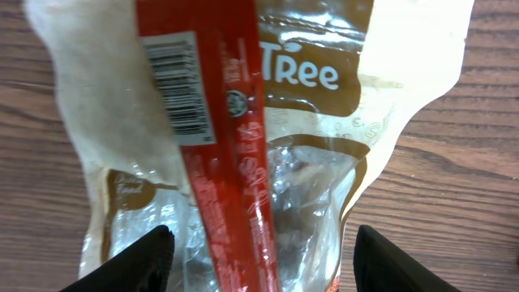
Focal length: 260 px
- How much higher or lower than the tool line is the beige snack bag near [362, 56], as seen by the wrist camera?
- up 60 millimetres
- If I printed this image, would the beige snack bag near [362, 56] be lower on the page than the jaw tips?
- no
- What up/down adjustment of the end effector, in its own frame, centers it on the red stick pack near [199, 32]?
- up 69 millimetres
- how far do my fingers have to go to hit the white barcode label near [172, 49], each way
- left 22 millimetres / up 65 millimetres / forward 2 millimetres
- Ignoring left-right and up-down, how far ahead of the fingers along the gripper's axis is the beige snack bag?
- approx. 26 millimetres
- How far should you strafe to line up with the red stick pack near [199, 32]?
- left 15 millimetres
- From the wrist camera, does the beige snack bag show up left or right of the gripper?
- right
